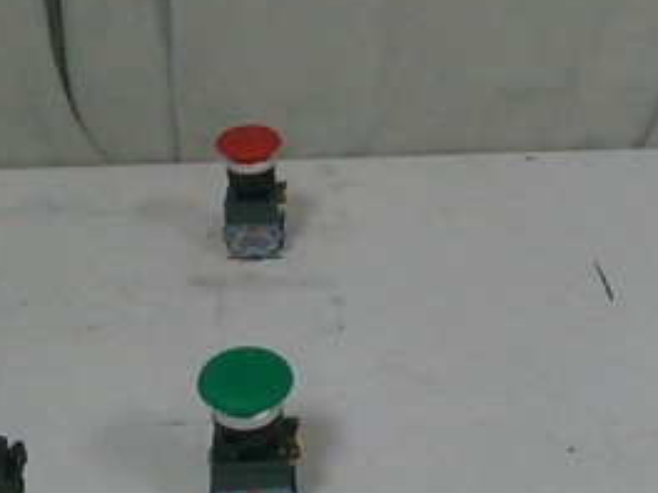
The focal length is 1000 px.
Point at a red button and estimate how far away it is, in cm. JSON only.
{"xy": [252, 143], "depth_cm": 57.3}
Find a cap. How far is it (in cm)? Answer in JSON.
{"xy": [247, 382], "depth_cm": 38.8}
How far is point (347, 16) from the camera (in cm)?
63.5
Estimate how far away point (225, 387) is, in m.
0.386
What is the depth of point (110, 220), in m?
0.647
